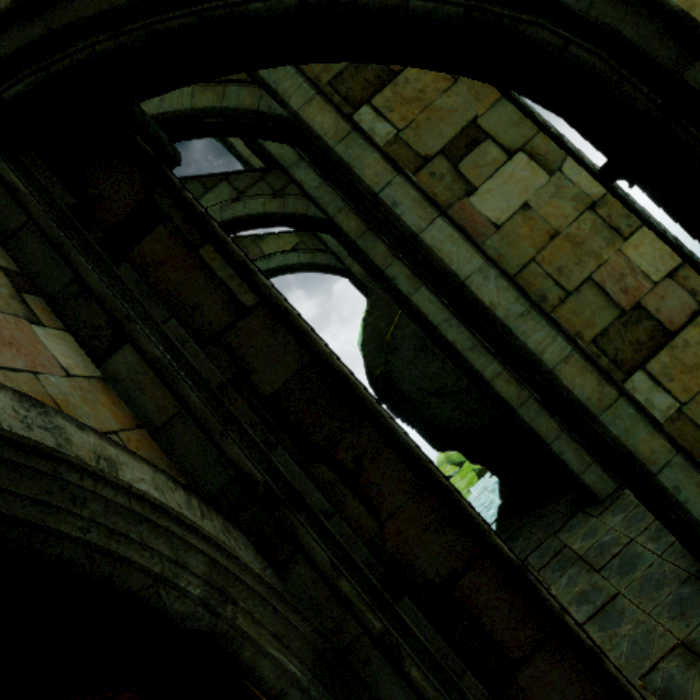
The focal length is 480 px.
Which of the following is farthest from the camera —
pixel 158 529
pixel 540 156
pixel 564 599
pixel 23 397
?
pixel 564 599

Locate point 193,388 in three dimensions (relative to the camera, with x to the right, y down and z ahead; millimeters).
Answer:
(-873, 208, 2702)

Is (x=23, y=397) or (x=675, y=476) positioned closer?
(x=23, y=397)

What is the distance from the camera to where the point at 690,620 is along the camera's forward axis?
6.13 m

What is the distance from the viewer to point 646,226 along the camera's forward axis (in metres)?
6.62

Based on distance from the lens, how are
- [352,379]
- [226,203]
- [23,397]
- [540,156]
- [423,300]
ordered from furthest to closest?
[226,203]
[423,300]
[540,156]
[352,379]
[23,397]

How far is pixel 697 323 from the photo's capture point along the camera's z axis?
645 centimetres

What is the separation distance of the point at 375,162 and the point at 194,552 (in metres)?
6.12

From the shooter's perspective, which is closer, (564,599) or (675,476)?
(675,476)

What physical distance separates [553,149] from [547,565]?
784 cm

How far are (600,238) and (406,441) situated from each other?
5.48 metres

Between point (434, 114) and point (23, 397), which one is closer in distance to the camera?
point (23, 397)

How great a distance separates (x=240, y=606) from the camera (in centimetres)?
224

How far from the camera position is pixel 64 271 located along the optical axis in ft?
9.17

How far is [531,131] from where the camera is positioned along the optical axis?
6.90 metres

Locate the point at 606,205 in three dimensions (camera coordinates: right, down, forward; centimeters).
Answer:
(357, -203, 670)

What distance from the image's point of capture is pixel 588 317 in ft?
21.6

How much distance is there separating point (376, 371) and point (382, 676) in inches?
464

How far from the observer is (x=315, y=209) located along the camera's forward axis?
1151 cm

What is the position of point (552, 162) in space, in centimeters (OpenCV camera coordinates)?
(288, -268, 683)

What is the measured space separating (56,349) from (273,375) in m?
1.13

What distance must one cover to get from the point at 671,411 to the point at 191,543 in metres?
6.46

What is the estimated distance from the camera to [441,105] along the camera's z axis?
7.06 m
